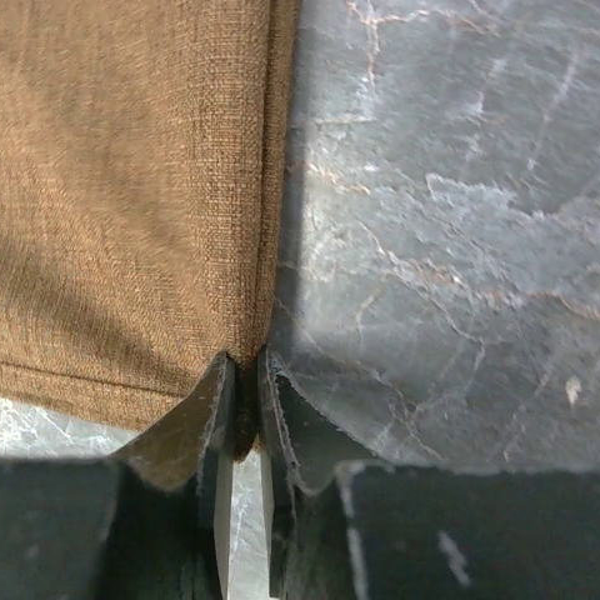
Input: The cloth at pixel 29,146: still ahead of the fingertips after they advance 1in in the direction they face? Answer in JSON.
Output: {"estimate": true}
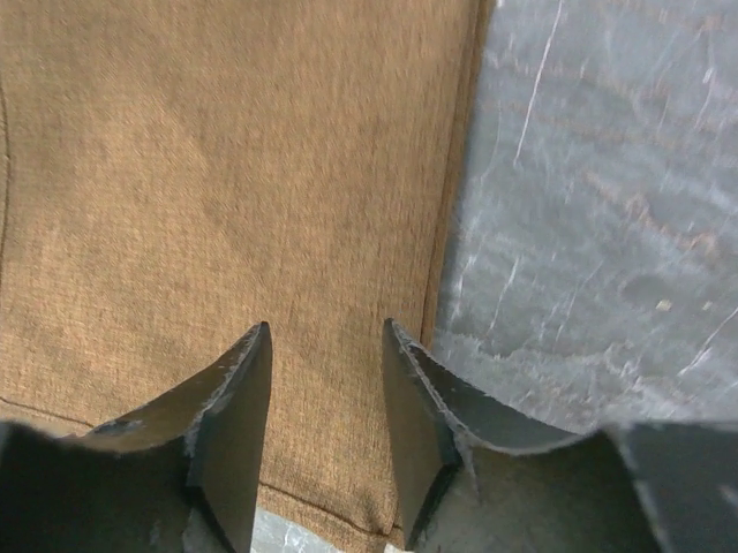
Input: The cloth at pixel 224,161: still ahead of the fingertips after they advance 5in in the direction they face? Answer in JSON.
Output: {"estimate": false}
